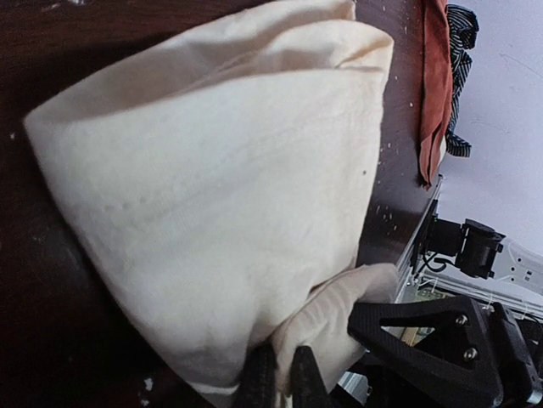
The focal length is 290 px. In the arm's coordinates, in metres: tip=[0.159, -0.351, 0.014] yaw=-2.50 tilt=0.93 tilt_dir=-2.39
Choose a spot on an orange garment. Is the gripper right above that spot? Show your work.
Orange garment: at (436, 110)
Where the gripper would land: (252, 341)
Error right in the picture ≈ 0.273 m
Error up in the picture ≈ 0.091 m
Picture right, in the arm's axes = (cos(yaw), sin(yaw)) = (cos(-2.50), sin(-2.50)) = (-0.801, -0.598)
Picture up, in the arm's axes = (-sin(yaw), cos(yaw)) = (0.598, -0.801)
Move = error right · picture right + error up · picture up = 0.273 · (-0.801, -0.598) + 0.091 · (0.598, -0.801) = (-0.164, -0.236) m
Target = tip + move = (0.159, -0.351) + (-0.164, -0.236) = (-0.005, -0.587) m
Length of the move = √((-0.164)² + (-0.236)²) = 0.287 m
Lined up (within 0.02 m)? 0.287 ≥ 0.02, so no
